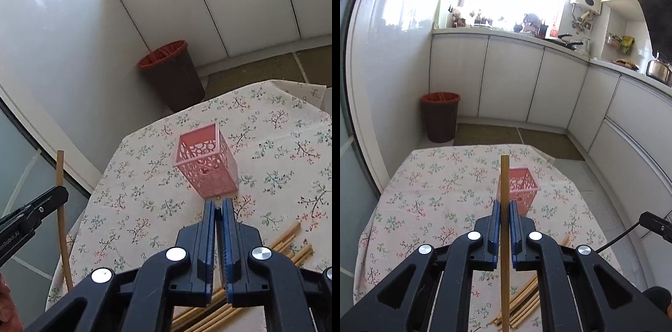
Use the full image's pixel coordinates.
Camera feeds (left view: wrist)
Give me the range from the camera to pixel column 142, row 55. approx. 1181 mm
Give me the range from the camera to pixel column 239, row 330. approx. 247 mm
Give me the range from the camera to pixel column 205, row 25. approx. 1044 mm
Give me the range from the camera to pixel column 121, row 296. approx. 73 mm
